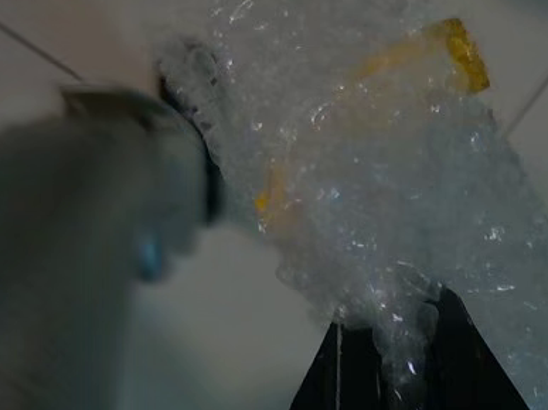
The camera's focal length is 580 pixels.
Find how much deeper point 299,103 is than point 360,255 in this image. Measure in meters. The distance from the camera to point 299,103 exceeds that to point 360,255 by 0.027m.
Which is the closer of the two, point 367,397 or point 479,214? Weighing point 367,397 against point 479,214 for camera distance, the nearer is point 367,397.
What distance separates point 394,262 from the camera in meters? Seen from the camera, point 394,262 lies at a depth of 0.093m.
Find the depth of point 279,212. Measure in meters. Relative to the camera, point 279,212 sits at a depth of 0.104m.
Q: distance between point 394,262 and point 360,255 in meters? From point 394,262 to point 360,255 it is 0.006m.
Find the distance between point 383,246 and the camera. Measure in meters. The distance from the camera to point 383,246 is 0.095m.
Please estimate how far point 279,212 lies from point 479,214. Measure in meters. Measured in 3D, the distance from point 279,212 to point 479,214 is 0.041m.
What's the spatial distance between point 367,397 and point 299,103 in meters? Taking depth into account, point 367,397 and point 299,103 are 0.066m apart.
